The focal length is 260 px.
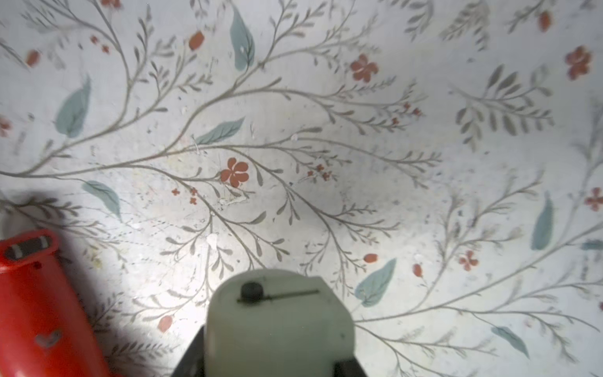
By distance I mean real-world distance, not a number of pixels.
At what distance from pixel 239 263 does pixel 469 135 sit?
0.502 ft

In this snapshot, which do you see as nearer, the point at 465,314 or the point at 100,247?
the point at 100,247

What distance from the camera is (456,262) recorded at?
17.6 centimetres

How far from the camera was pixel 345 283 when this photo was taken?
16.4 cm

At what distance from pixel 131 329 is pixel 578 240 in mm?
282

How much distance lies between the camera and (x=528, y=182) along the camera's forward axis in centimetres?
17.8

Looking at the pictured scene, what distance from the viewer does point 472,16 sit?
0.530 feet

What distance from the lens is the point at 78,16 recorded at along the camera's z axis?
0.124 m

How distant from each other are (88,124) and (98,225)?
0.169ft

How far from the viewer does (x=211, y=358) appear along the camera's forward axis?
2.86 inches

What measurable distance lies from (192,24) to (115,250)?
124 mm

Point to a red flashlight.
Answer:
(29, 327)

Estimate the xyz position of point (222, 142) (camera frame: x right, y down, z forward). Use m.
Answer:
(-0.045, -0.024, 0.143)

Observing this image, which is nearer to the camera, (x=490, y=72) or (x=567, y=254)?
(x=490, y=72)

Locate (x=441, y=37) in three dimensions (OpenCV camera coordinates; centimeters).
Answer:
(7.8, -7.9, 15.9)

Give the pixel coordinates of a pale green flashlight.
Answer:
(274, 318)

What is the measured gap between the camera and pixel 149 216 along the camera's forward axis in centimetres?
13.9

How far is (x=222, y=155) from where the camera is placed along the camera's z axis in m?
0.144
